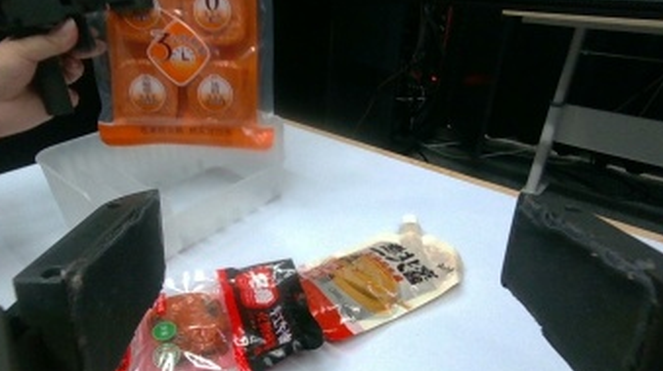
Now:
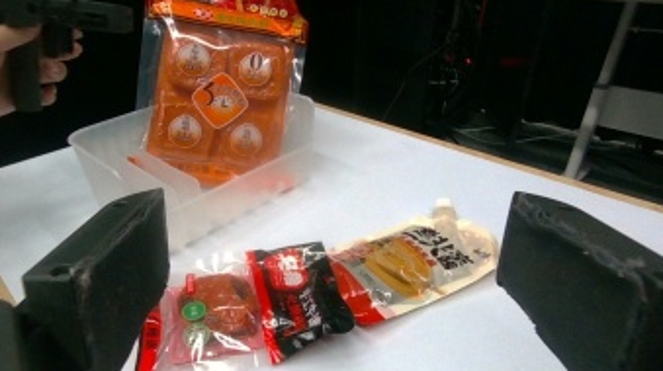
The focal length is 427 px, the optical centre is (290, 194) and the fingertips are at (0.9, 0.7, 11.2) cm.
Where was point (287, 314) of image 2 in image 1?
[258, 332]
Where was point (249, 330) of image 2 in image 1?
[220, 349]
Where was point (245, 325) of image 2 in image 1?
[216, 344]
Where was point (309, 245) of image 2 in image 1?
[279, 262]
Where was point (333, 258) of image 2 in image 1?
[303, 275]
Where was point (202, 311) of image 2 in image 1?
[173, 331]
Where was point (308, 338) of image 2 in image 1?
[278, 356]
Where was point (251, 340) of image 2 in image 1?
[222, 359]
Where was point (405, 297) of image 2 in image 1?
[373, 313]
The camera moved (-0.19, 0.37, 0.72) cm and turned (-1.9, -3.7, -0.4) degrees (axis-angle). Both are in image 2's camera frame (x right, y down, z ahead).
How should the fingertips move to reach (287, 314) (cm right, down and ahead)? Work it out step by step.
Match in image 1: (258, 332)
Lens distortion: small
Without the rotation = (258, 332) rotated by (1.9, 3.7, 0.4) degrees = (285, 316)
Parallax in x = 285 − 287 = -2 px, too small to triangulate
Depth ≈ 31.4 cm
Right of the camera = (x − centre x) × depth ÷ focal length = (287 − 290) × 31.4 ÷ 427 = -0.2 cm
Down from the camera = (y − centre y) × depth ÷ focal length = (314 − 194) × 31.4 ÷ 427 = 8.8 cm
From the fingertips = (right, down, depth) − fingertips = (-0.2, 8.8, 31.4) − (0.9, 0.7, 11.2) = (-1.1, 8.1, 20.2) cm
Between the fingers? no
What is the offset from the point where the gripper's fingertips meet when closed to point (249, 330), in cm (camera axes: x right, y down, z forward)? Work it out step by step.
Match in image 1: (220, 349)
Lens distortion: small
Without the rotation = (220, 349) rotated by (1.9, 3.7, 0.4) degrees = (248, 332)
Parallax in y = 332 − 330 = 2 px, too small to triangulate
Depth ≈ 30.1 cm
Right of the camera = (x − centre x) × depth ÷ focal length = (249 − 290) × 30.1 ÷ 427 = -2.9 cm
Down from the camera = (y − centre y) × depth ÷ focal length = (330 − 194) × 30.1 ÷ 427 = 9.6 cm
From the fingertips = (right, down, depth) − fingertips = (-2.9, 9.6, 30.1) − (0.9, 0.7, 11.2) = (-3.8, 8.9, 18.9) cm
Between the fingers? no
